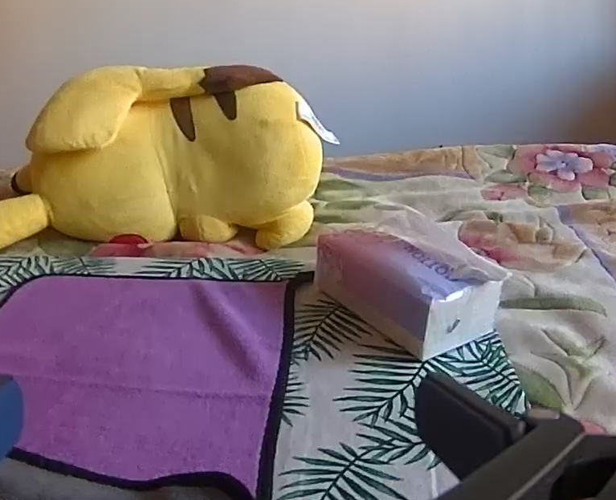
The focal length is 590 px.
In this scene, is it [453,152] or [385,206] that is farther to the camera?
[453,152]

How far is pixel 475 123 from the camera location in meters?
1.676

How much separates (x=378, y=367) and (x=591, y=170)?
654 millimetres

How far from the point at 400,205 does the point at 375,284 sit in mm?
359

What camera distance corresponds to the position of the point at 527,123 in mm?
1665

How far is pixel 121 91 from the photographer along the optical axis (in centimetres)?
68.7

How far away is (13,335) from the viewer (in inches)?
18.12

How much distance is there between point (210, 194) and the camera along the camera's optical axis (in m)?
0.706

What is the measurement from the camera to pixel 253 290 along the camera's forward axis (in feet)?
1.798

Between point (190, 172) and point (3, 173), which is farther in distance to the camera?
point (3, 173)

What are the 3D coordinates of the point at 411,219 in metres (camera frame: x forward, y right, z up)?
(0.518, 0.091, 0.026)

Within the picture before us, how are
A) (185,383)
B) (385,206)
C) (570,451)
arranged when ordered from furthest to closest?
1. (385,206)
2. (185,383)
3. (570,451)

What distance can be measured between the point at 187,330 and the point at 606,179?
723mm

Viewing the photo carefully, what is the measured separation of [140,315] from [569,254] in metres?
0.492

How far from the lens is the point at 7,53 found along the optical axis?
163.9 cm

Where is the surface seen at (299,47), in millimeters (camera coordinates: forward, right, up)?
(1621, -13, 571)

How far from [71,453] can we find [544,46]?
1660 millimetres

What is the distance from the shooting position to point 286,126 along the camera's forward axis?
0.693 metres

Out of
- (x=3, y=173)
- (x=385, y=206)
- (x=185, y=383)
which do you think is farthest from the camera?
(x=3, y=173)

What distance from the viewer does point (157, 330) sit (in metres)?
0.480

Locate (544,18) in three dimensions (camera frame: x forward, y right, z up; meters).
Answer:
(1.540, 0.703, 0.658)

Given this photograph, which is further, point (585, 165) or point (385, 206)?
point (585, 165)

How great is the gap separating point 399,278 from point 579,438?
14.91 inches
